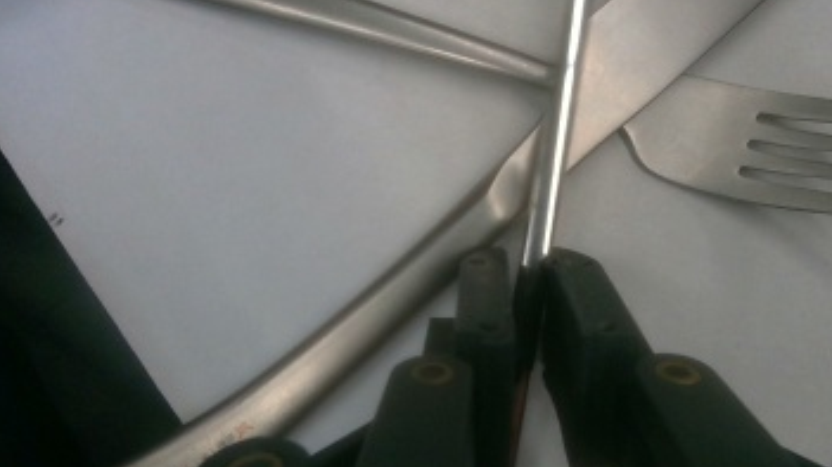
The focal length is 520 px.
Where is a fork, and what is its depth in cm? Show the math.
Location: (731, 141)
Edges: (797, 210), (813, 97)
Size in pixels = sqrt((813 - 797)**2 + (210 - 97)**2) = 114 px
Physical size ~ 2.3 cm
Depth = focal length * physical size / size in pixels = 520 * 2.3 / 114 = 10.5 cm
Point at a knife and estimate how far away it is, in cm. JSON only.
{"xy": [674, 10], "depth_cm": 10.7}
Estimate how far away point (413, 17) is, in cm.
10.9
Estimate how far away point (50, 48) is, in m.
0.112
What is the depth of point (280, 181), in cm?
11.1
